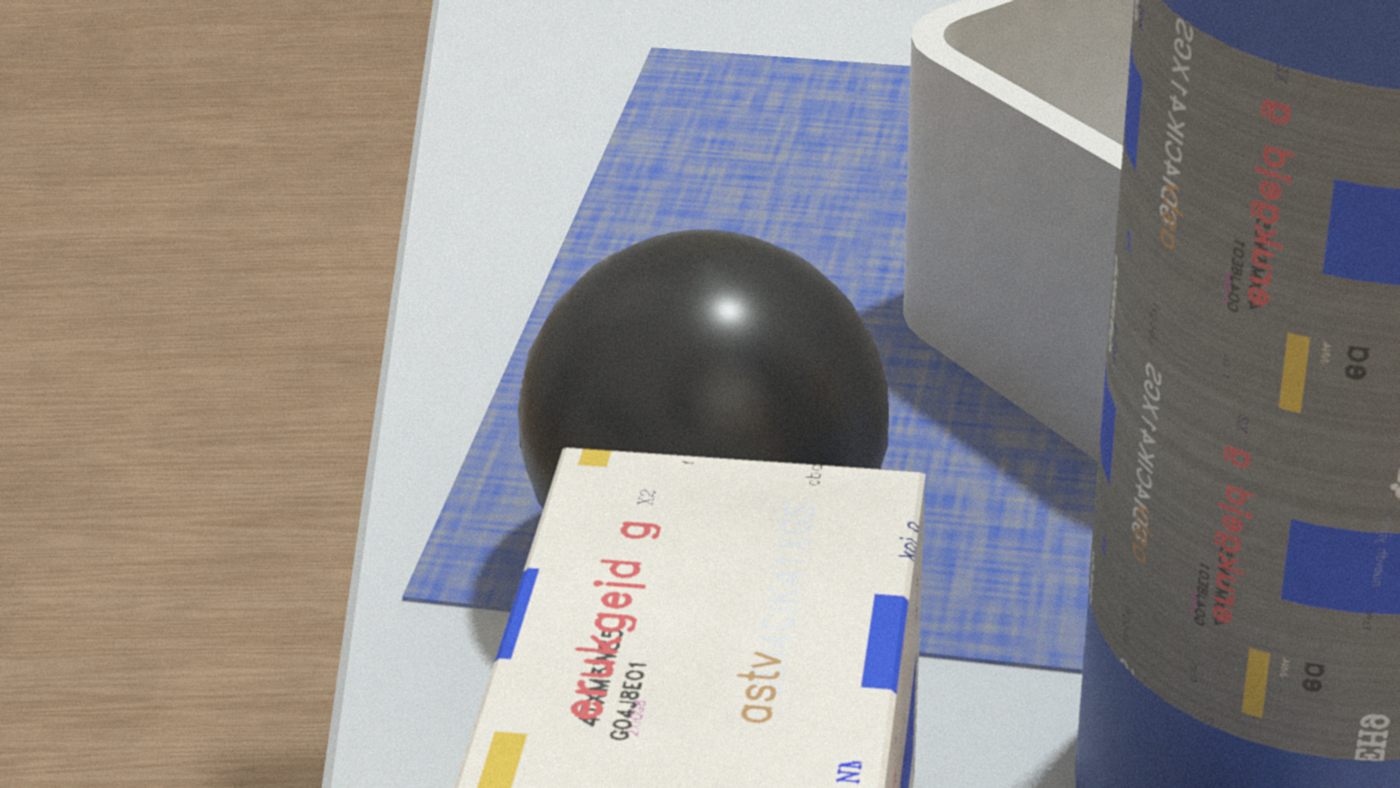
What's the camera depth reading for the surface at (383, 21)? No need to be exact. approx. 86 in
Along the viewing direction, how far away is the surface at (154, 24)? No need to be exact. approx. 86 in
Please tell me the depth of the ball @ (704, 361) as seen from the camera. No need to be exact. approx. 18 in
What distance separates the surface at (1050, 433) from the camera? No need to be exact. approx. 21 in
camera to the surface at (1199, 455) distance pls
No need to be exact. approx. 15 in
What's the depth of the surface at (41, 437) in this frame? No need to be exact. approx. 67 in
